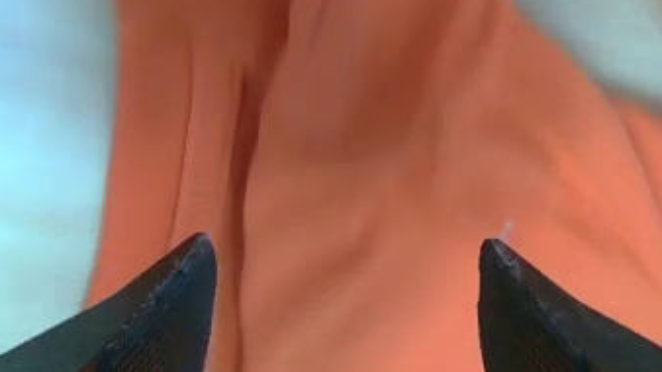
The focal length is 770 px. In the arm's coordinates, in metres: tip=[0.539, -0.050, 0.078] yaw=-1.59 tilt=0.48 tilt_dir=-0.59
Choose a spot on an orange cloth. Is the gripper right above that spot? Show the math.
Orange cloth: pixel (343, 100)
Going straight down, the gripper lands at: (301, 165)
Gap right in the image ≈ 0.010 m
Gap up in the image ≈ 0.016 m
Image right, in the arm's axes = (cos(yaw), sin(yaw)) = (cos(-1.59), sin(-1.59)) = (-0.019, -1.000)
Image up, in the arm's axes = (-sin(yaw), cos(yaw)) = (1.000, -0.019)
Move = gap right × image right + gap up × image up = 0.010 × (-0.019, -1.000) + 0.016 × (1.000, -0.019) = (0.016, -0.010) m
Goal = tip + move = (0.539, -0.050) + (0.016, -0.010) = (0.555, -0.060) m
Distance to move = √(0.016² + (-0.010)²) = 0.019 m
Lined up (within 0.02 m)? 0.019 < 0.02, so yes
